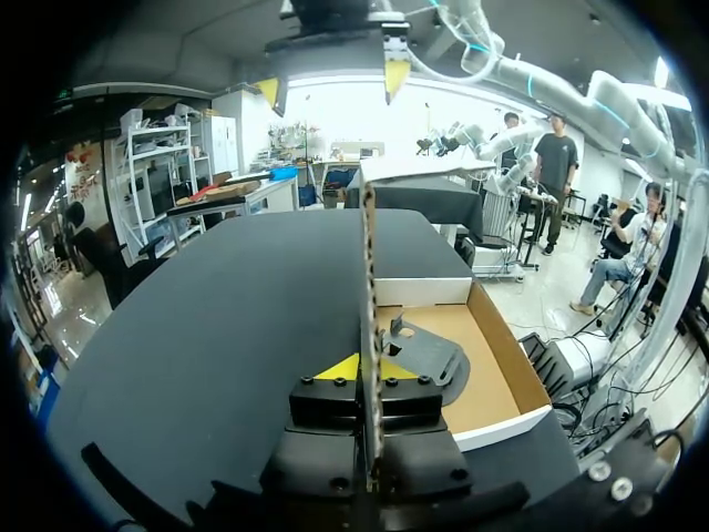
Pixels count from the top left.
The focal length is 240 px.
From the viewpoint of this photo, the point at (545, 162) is 1927 millimeters away.
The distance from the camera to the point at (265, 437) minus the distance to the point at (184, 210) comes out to -1043 millimeters.
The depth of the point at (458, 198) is 1129 millimeters.
